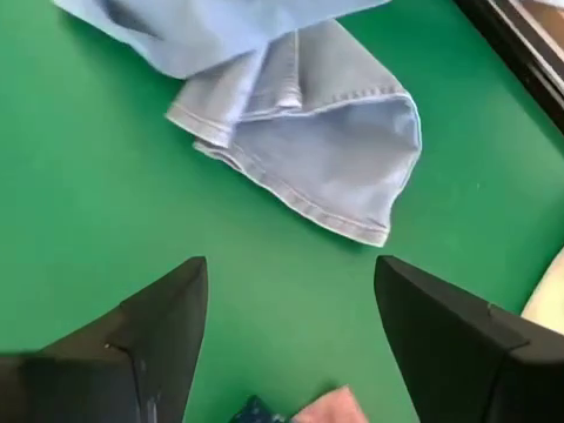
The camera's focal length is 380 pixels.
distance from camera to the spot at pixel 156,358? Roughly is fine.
0.06 m, roughly.

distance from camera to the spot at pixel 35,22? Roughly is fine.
Approximately 0.42 m.

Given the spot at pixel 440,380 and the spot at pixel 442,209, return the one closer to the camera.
Should be the spot at pixel 440,380.

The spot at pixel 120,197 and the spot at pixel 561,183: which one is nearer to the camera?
The spot at pixel 120,197 is nearer.

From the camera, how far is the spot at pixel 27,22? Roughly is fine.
Somewhere near 0.42 m.

